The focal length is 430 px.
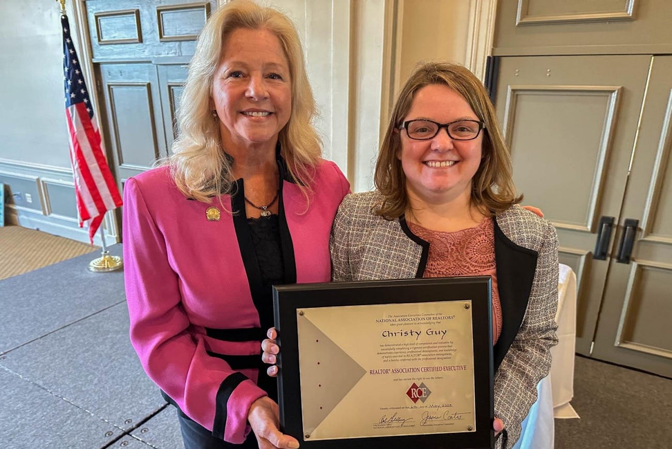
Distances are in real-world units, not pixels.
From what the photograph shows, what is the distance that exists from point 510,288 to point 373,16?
77.7 inches

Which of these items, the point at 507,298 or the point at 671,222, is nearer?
the point at 507,298

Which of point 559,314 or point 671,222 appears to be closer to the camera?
point 559,314

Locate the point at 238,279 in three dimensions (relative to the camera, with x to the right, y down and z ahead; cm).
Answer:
(-24, 14, 108)

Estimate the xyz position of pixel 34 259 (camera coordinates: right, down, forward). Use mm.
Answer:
(-2927, 344, 4219)

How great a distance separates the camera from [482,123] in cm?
99

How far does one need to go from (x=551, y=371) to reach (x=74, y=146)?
3695 millimetres

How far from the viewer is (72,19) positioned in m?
4.00

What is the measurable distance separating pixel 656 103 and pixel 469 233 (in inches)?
76.3

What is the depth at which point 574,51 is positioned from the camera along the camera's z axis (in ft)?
7.73

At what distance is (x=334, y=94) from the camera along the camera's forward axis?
269cm

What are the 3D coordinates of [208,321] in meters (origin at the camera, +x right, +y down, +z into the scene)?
(-0.33, 0.25, 1.11)

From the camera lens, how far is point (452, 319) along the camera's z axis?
91 centimetres

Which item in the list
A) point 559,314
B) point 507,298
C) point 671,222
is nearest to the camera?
point 507,298

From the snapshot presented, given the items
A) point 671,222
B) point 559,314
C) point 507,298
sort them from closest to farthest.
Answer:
point 507,298
point 559,314
point 671,222

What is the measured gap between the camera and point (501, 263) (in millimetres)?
1011

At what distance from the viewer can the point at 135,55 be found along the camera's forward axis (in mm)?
3826

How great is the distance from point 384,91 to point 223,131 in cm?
160

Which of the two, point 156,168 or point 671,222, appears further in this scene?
point 671,222

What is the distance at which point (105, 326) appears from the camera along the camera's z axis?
119 inches

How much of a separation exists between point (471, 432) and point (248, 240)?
67 cm

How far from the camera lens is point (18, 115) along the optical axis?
477 centimetres

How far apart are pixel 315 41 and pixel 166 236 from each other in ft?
6.63
